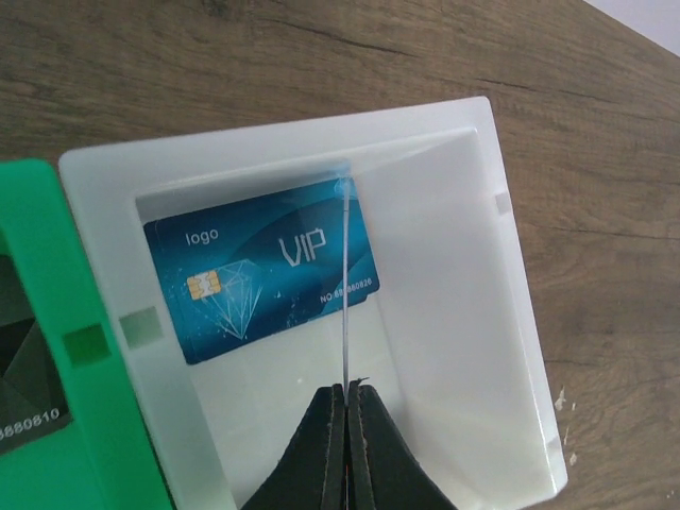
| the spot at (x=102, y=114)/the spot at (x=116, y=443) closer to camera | the spot at (x=116, y=443) |
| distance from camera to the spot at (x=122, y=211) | 8.0 cm |
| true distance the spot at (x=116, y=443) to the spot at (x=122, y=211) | 4.4 cm |
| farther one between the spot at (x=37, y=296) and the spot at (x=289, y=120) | the spot at (x=289, y=120) |
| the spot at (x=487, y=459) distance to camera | 17.2 cm |
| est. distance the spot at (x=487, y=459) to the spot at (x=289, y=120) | 16.7 cm |
